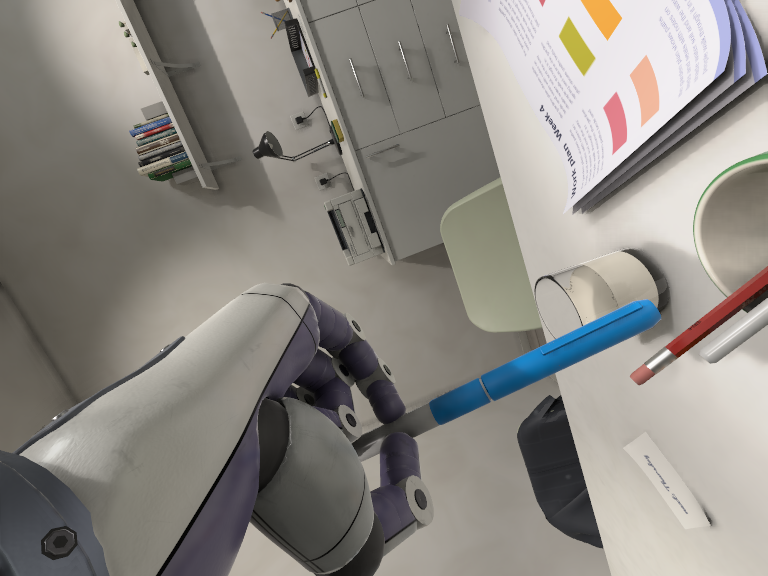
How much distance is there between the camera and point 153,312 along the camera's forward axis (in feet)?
7.961

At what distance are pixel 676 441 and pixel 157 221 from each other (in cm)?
257.8

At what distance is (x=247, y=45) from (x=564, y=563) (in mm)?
2883

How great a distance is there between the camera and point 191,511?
0.218ft

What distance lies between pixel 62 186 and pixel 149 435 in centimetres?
284.7

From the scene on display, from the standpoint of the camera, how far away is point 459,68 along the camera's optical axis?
1.867 meters

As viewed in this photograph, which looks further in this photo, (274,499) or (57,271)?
(57,271)

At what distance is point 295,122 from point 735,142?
2362 millimetres

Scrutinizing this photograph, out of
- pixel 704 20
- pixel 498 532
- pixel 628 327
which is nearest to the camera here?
pixel 628 327

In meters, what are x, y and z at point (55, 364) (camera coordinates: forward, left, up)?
(2.404, 2.005, -0.467)

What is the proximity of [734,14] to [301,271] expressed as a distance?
7.852ft

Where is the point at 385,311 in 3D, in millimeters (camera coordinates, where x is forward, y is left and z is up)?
(2643, -10, -158)

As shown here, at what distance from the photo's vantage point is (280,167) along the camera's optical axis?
236.5 centimetres

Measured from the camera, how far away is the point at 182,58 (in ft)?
7.147

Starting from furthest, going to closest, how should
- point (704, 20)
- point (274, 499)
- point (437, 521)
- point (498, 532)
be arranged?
point (437, 521) → point (498, 532) → point (704, 20) → point (274, 499)

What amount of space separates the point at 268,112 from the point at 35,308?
1795 millimetres

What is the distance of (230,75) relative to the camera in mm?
2229

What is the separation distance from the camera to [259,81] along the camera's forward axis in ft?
7.403

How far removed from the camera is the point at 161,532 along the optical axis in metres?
0.062

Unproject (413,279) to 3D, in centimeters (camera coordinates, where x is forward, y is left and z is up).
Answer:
(262.7, -19.7, 5.7)

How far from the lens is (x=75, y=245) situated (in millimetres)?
2288

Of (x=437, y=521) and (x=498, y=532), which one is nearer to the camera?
(x=498, y=532)

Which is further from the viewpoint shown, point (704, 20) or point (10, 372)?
point (10, 372)
